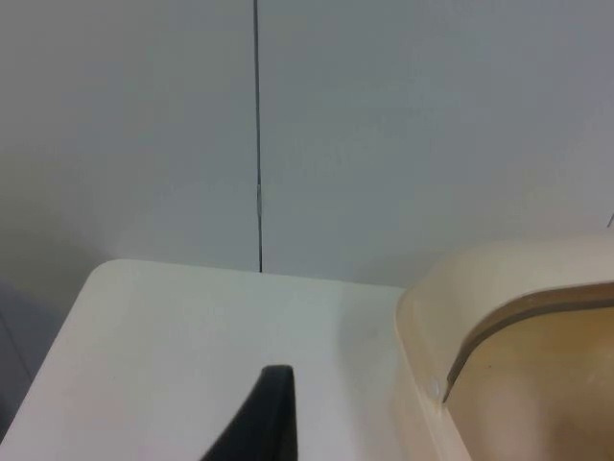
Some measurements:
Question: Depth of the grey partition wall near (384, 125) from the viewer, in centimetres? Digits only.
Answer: 60.8

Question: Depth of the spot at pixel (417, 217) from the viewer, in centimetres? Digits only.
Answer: 68.7

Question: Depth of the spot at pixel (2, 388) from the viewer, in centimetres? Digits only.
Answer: 102.9

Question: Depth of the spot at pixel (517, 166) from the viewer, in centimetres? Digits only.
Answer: 62.9

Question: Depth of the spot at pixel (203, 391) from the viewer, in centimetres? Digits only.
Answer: 63.0

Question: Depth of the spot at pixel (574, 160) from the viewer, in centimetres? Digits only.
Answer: 61.9

